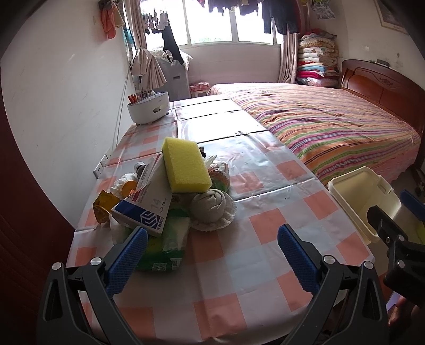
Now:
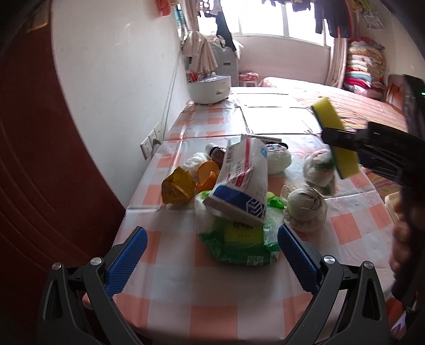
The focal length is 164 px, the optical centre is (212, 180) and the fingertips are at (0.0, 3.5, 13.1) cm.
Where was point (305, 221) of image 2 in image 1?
[213, 226]
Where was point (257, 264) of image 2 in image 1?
[161, 270]
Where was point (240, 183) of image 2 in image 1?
[136, 198]
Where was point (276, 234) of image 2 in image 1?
[175, 241]
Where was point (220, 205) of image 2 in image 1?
[123, 219]
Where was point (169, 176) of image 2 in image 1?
[96, 200]
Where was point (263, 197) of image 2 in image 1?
[160, 209]
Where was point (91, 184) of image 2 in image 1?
[45, 214]
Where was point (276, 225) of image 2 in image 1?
[176, 233]
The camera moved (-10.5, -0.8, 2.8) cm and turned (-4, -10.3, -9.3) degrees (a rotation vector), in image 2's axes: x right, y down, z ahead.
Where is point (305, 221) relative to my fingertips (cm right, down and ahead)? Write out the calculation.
Match in image 1: (213, 226)
Lens distortion: too large to triangulate
Estimated depth ≈ 21.3 cm
Right of the camera ≈ 14.0 cm
Down from the camera ≈ 6.3 cm
From the fingertips = (right, down, depth) − fingertips = (14.0, 6.3, 21.3) − (0.0, 3.5, 13.1) = (14.0, 2.8, 8.2) cm
Is that point where the fingertips would close? no
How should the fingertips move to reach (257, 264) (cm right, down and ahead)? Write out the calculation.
Match in image 1: (161, 270)
Lens distortion: too large to triangulate
Estimated depth ≈ 17.6 cm
Right of the camera ≈ 5.5 cm
Down from the camera ≈ 10.3 cm
From the fingertips = (right, down, depth) − fingertips = (5.5, 10.3, 17.6) − (0.0, 3.5, 13.1) = (5.5, 6.8, 4.5) cm
Is that point where the fingertips would close? no
